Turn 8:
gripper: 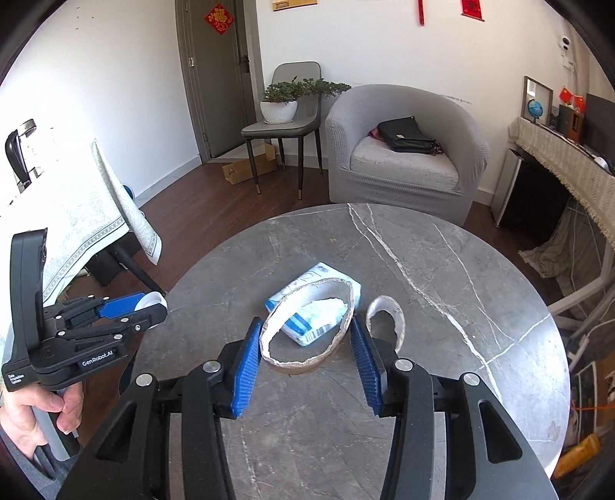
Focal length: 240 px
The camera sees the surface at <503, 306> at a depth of 19.7 centimetres.
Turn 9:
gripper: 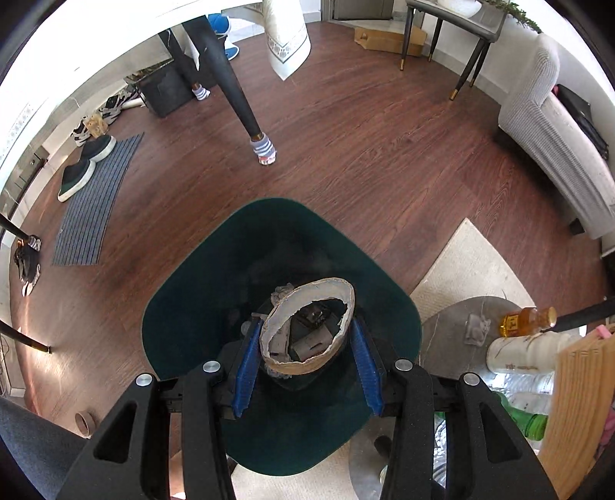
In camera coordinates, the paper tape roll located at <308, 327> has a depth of 44.1 centimetres.
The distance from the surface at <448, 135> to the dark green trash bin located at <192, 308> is 91.1 centimetres.
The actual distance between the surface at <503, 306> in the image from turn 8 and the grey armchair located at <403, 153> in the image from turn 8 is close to 94.0 centimetres.
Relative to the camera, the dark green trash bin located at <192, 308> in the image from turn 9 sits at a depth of 27.0 centimetres.
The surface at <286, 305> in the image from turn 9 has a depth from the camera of 15.0 centimetres.
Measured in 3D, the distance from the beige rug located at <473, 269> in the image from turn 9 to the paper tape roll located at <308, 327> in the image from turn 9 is 43.2 centimetres.
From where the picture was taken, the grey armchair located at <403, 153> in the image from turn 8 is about 93.7 centimetres away.
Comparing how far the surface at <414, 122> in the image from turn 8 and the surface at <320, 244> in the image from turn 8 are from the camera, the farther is the surface at <414, 122> in the image from turn 8.
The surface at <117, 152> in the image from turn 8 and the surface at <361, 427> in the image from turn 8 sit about 212.1 centimetres from each other.
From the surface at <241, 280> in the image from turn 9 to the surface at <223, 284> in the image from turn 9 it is 4.7 centimetres.
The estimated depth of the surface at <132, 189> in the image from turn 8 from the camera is 151.7 centimetres.
